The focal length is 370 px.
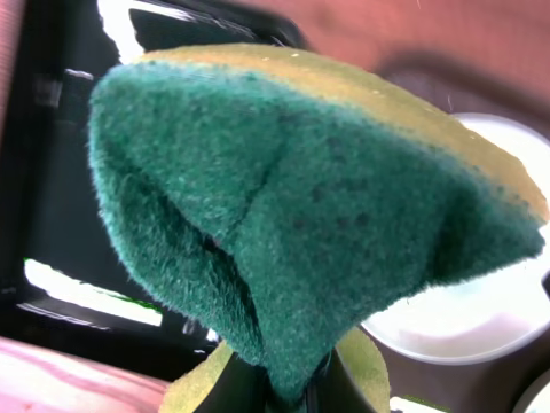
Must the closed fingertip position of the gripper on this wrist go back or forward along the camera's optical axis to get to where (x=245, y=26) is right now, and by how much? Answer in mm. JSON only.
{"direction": "forward", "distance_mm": 173}

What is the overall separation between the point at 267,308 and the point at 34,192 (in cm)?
29.1

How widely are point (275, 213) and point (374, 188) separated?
1.6 cm

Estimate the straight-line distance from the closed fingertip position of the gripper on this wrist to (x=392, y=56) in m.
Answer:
0.245

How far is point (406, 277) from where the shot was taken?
0.197ft

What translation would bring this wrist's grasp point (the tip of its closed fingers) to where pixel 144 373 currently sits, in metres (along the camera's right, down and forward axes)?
(-0.102, 0.093, 0.191)

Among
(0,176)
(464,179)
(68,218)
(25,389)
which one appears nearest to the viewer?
(464,179)

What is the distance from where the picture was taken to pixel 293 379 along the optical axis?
67 millimetres

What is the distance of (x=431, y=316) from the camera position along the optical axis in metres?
0.305

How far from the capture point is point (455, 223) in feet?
0.181

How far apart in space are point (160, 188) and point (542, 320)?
357 millimetres

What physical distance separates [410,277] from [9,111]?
0.944ft

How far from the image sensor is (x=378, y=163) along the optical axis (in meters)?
0.054

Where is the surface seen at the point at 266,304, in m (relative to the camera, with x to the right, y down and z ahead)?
(-0.001, 0.017, 0.066)

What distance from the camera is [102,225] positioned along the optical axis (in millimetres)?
298

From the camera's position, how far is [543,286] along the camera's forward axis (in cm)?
27.6

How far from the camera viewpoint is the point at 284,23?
27.0 cm

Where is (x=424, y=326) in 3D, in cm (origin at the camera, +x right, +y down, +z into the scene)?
(12.6, 10.1, 30.7)

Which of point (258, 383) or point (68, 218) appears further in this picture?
point (68, 218)

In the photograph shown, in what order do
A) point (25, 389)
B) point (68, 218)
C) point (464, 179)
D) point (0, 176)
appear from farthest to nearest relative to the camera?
point (25, 389)
point (68, 218)
point (0, 176)
point (464, 179)

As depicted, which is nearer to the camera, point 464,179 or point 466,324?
point 464,179

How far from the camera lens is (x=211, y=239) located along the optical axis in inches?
2.63

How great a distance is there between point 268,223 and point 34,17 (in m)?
0.276

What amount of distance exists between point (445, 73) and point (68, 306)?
350 millimetres

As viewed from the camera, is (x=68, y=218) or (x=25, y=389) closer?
(x=68, y=218)

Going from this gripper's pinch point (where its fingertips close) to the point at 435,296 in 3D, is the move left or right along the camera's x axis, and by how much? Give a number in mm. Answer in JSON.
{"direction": "right", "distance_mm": 130}

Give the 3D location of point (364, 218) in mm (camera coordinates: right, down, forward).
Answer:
(14, 2, 57)
